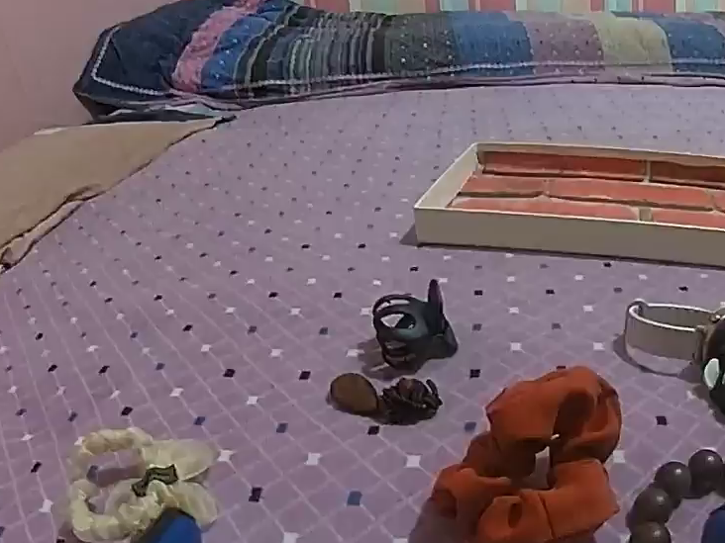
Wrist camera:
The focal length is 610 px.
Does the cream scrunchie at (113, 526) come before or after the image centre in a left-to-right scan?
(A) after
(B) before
(B) before
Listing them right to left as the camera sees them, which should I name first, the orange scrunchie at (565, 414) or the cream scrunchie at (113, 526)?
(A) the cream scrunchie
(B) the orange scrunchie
(B) the orange scrunchie
